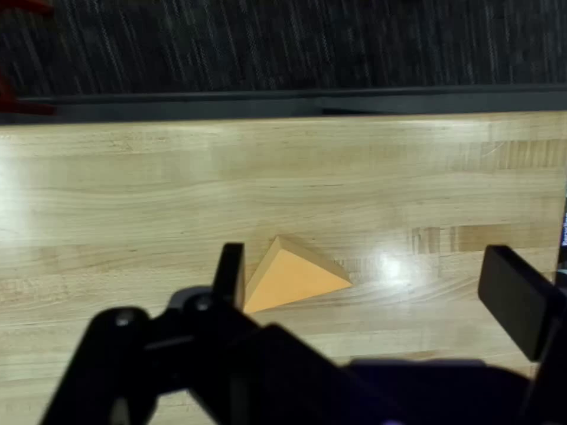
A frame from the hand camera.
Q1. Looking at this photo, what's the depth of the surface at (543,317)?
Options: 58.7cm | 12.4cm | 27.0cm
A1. 12.4cm

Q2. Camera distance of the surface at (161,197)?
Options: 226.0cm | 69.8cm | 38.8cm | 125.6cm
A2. 38.8cm

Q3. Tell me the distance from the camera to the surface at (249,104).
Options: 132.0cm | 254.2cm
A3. 132.0cm

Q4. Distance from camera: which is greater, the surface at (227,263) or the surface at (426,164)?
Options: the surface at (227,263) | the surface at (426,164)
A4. the surface at (426,164)

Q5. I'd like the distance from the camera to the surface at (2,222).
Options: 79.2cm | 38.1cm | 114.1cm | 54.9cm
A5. 38.1cm

